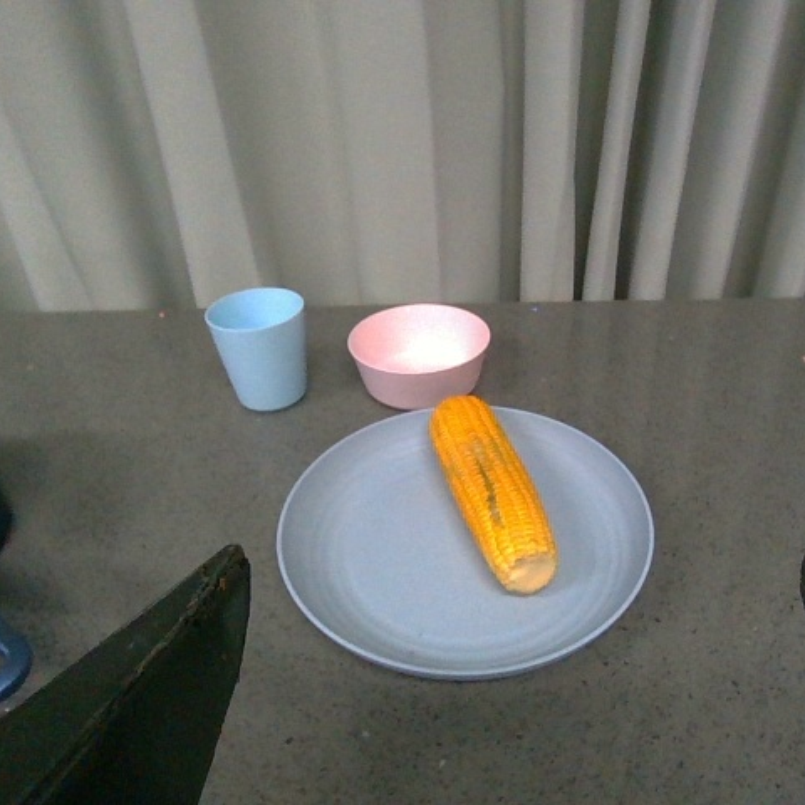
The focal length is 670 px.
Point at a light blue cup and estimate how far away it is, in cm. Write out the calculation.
Pixel: (279, 381)
Edge pixels: (254, 289), (258, 410)
Span in pixels = sqrt((258 - 254)**2 + (410 - 289)**2) = 121 px
Real span ~ 10.1 cm
Depth = focal length * real span / span in pixels = 670 * 10.1 / 121 = 55.9 cm
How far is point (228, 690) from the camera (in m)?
0.091
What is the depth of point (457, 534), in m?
0.417
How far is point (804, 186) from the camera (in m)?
0.653
